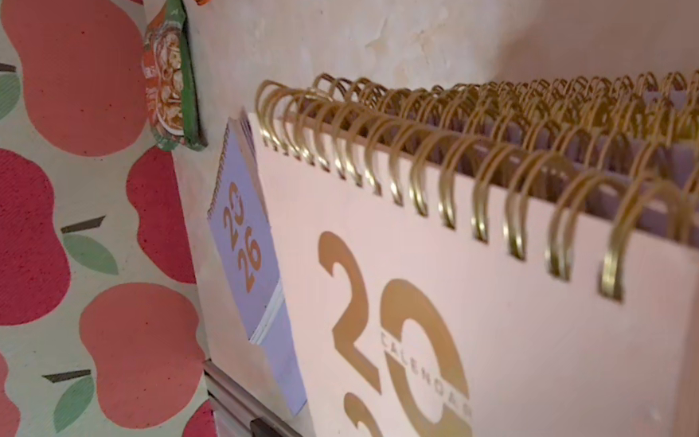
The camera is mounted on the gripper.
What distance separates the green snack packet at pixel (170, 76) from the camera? 637 millimetres.
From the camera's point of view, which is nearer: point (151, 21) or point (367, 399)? Point (367, 399).
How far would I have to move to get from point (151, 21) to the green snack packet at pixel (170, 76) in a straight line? 133 millimetres.
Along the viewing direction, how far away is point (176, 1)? 621 millimetres.
